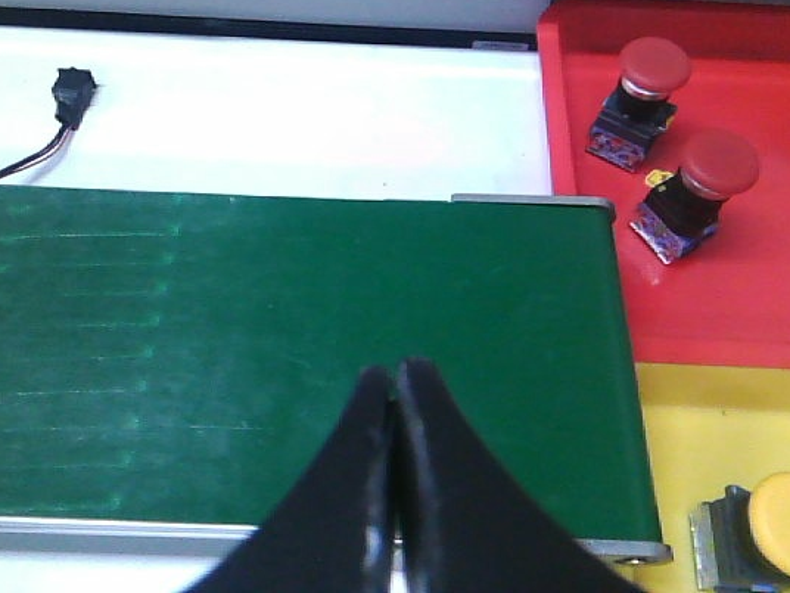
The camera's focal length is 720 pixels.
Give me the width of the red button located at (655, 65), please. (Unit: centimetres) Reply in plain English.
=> About 4 centimeters.
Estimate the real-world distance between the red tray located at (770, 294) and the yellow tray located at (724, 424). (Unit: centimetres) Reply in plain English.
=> ~8 centimeters
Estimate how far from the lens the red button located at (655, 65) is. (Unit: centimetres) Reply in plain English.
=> 39 centimeters, roughly.
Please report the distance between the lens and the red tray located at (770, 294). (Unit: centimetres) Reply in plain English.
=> I'd estimate 40 centimeters.
